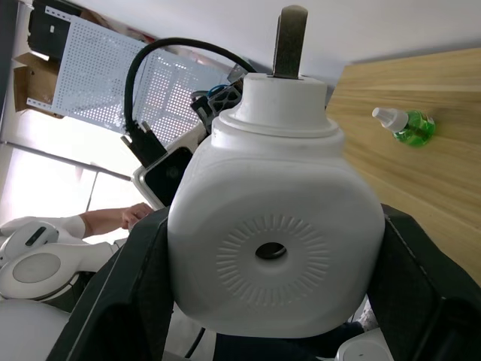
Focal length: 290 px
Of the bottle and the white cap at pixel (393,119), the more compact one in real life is the white cap.
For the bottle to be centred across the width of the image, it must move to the left.
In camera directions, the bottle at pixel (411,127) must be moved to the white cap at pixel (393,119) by 2.4 centimeters left, 1.0 centimeters up and 0.0 centimeters forward.
